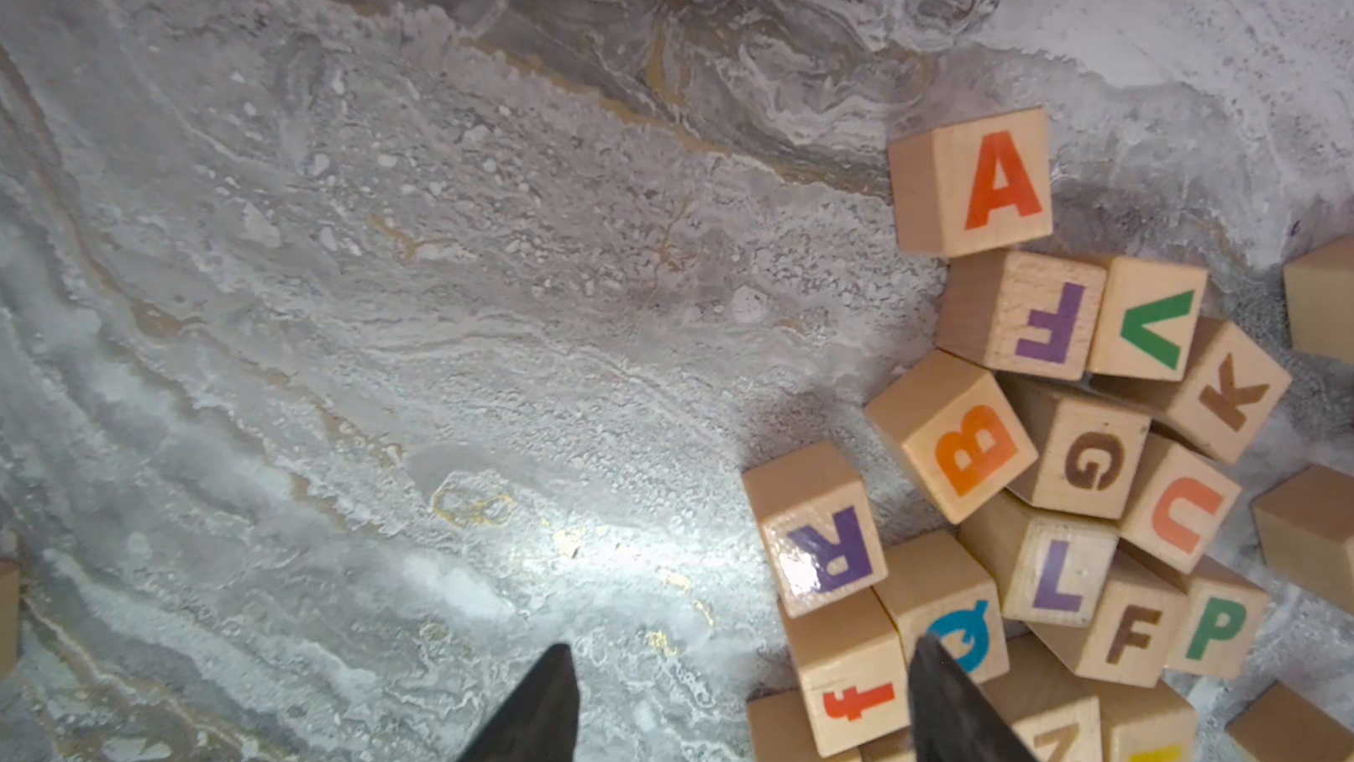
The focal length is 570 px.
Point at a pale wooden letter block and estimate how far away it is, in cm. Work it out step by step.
Pixel: (950, 430)
Edge pixels: (904, 470), (1001, 391)
Apparent size = sqrt((1001 - 904)**2 + (470 - 391)**2) = 125 px
Physical size ~ 3.1 cm
Depth = focal length * physical size / apparent size = 570 * 3.1 / 125 = 14.1 cm
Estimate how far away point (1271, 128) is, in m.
0.180
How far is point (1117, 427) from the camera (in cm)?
15.5
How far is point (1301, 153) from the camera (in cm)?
18.4
